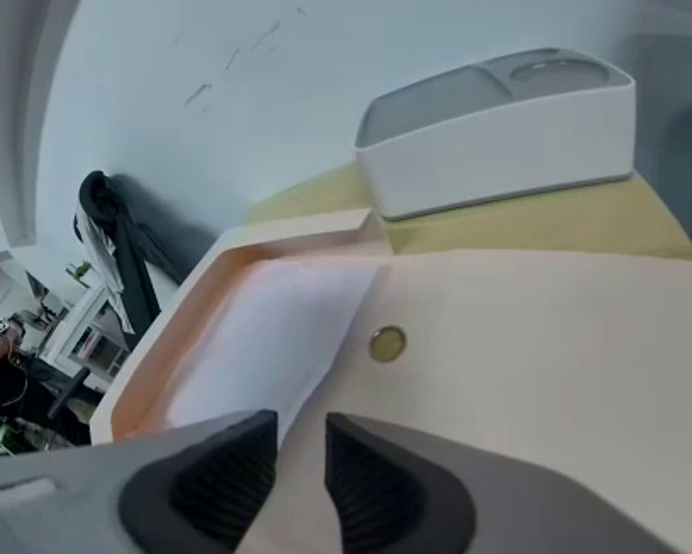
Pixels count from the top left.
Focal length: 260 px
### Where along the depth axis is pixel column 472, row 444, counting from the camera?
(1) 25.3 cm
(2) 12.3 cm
2

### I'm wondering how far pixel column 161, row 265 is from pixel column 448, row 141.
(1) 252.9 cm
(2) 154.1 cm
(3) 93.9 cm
3

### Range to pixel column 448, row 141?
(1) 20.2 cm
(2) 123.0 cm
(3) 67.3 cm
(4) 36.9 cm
1

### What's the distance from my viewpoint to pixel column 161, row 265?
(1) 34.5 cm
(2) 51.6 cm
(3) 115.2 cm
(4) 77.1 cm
4

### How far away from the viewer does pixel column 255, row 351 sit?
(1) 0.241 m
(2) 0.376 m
1

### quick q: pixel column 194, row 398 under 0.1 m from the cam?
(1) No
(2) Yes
1

